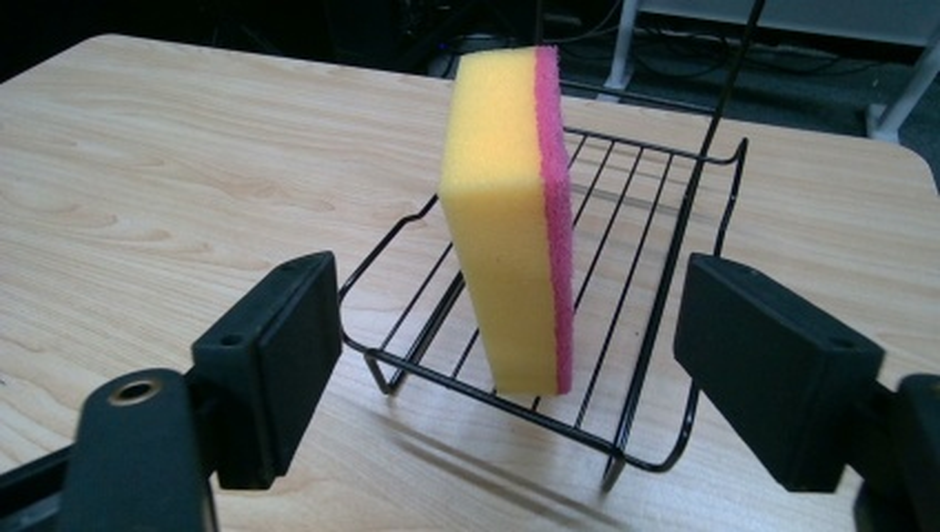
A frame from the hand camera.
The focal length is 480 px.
Q: What's the distance from my viewpoint to the sponge at pixel (504, 193)?
(A) 5.4 centimetres
(B) 11.4 centimetres
A: B
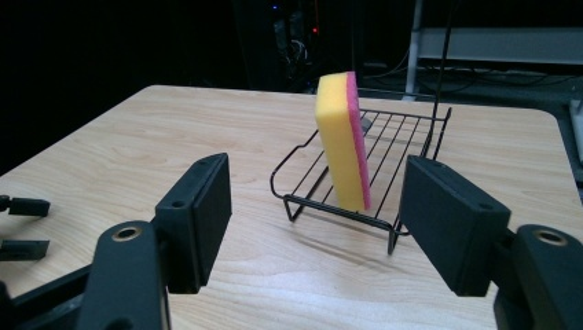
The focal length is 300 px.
Q: What's the distance from my viewpoint to the rectangular sponge at pixel (337, 96)?
(A) 22.9 centimetres
(B) 46.0 centimetres
(C) 11.4 centimetres
(D) 5.7 centimetres
A: A
